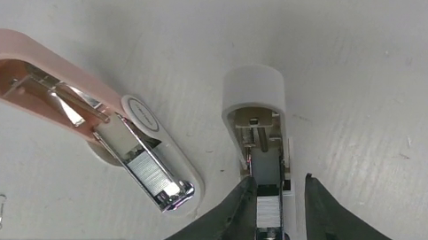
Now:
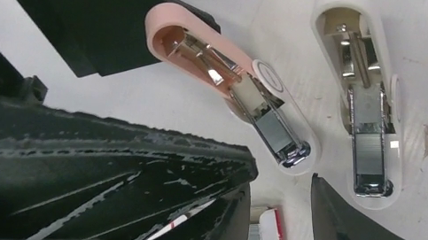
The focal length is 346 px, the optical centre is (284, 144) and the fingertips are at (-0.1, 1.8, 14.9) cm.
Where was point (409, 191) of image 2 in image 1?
[302, 237]
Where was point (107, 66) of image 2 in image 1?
out of view
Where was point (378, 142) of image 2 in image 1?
[277, 202]
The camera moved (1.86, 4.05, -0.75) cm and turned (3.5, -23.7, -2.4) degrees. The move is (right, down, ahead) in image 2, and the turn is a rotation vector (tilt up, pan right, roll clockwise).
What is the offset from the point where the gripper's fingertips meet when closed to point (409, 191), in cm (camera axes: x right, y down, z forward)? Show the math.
Same point in image 1: (302, 237)
Lens distortion: small
With the camera's turn undone = (302, 237) rotated by (-3.5, 23.7, 2.4) degrees = (455, 277)
Disparity in y = 277 − 191 = 86 px
Pixels from centre = 277 − 144 = 133 px
Depth = (focal length × move down − pixels from centre × move ahead) / disparity = (346 × 4.05 − 133 × (-0.75)) / 86 = (1401.3 − (-99.75)) / 86 = 1501.05 / 86 = 17.5 cm
Right of the camera = (x − centre x) × depth / focal length = (409 − 284) × 17.5 / 346 = 6.3 cm
Down from the camera = (y − centre y) × depth / focal length = (191 − 144) × 17.5 / 346 = 2.4 cm
From the fingertips = (right, down, depth) − fingertips = (6.3, 2.4, 17.5) − (-0.1, 1.8, 14.9) = (6.4, 0.6, 2.6) cm
Would closing now pinch that exact spot? no
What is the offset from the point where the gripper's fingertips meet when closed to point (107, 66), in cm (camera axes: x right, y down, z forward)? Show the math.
Same point in image 1: out of view, so can't triangulate
Depth ≈ 17.3 cm
Right of the camera = (x − centre x) × depth / focal length = (107 − 284) × 17.3 / 346 = -8.8 cm
Down from the camera = (y − centre y) × depth / focal length = (66 − 144) × 17.3 / 346 = -3.9 cm
From the fingertips = (right, down, depth) − fingertips = (-8.8, -3.9, 17.3) − (-0.1, 1.8, 14.9) = (-8.7, -5.7, 2.4) cm
Would closing now pinch that exact spot? no
